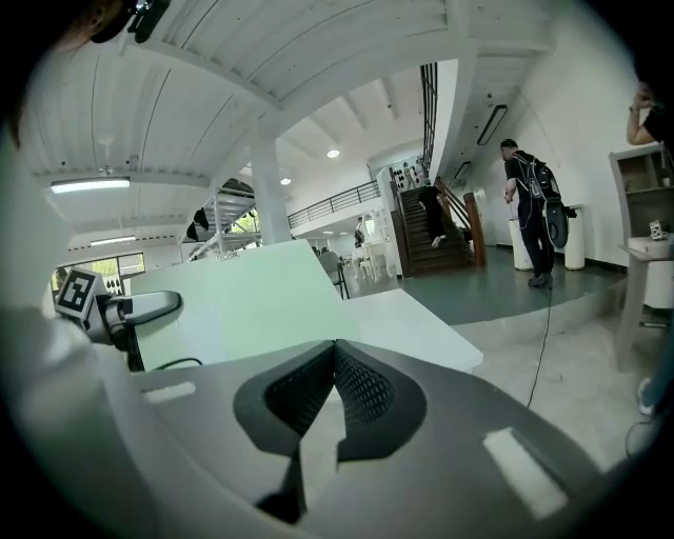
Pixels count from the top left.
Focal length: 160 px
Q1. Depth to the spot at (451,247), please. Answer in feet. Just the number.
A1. 9.3

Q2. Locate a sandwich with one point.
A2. Not visible

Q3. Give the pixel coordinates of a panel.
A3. (232,306)

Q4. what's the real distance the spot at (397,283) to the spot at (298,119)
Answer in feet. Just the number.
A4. 9.2

